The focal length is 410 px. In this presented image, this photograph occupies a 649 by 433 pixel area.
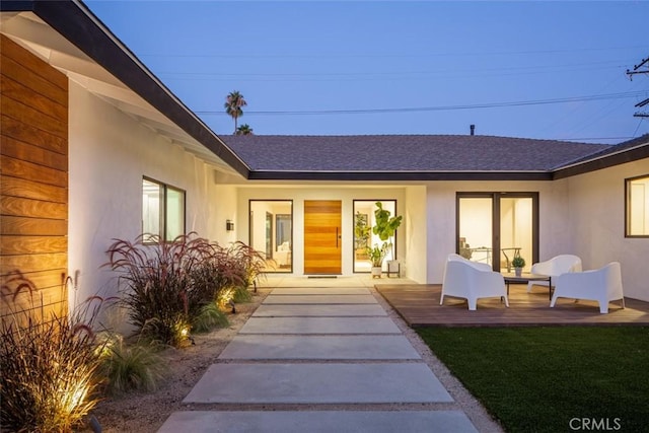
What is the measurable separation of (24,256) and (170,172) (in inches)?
148

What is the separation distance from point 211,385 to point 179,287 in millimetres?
1696

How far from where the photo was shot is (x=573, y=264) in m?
8.22

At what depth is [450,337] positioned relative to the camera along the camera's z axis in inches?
208

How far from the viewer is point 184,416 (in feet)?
10.1

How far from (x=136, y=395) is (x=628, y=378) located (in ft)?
14.4

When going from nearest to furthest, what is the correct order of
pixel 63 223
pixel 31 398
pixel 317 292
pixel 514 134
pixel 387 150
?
pixel 31 398
pixel 63 223
pixel 317 292
pixel 387 150
pixel 514 134

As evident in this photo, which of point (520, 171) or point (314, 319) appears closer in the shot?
point (314, 319)

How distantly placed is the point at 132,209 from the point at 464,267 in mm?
5187

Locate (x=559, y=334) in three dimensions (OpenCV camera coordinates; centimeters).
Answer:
(308, 154, 539)

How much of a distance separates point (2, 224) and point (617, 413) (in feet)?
16.0

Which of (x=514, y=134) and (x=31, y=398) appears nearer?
(x=31, y=398)

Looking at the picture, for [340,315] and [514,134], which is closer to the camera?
[340,315]

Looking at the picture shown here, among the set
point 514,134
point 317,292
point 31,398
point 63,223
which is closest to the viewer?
point 31,398

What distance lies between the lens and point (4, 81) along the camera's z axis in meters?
3.17

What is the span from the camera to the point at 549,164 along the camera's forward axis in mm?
10516

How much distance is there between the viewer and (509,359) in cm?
434

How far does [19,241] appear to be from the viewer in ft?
11.1

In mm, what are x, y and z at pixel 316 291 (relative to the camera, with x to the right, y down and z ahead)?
(-170, 1678, 9188)

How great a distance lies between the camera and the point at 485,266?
8.16 m

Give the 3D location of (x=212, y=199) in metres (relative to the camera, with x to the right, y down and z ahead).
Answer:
(-2.68, -0.41, 9.84)

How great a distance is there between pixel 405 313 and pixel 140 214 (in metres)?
4.24

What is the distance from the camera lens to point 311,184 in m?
10.6
